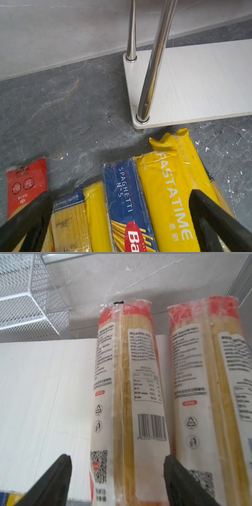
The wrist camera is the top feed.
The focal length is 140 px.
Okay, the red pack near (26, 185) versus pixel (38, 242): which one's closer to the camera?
pixel (38, 242)

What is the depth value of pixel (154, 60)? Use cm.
~15.3 centimetres

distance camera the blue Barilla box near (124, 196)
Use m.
~0.249 metres

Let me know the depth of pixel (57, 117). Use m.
~0.369 metres

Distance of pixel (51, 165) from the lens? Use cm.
~32.6 centimetres

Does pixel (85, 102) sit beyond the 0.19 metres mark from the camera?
yes

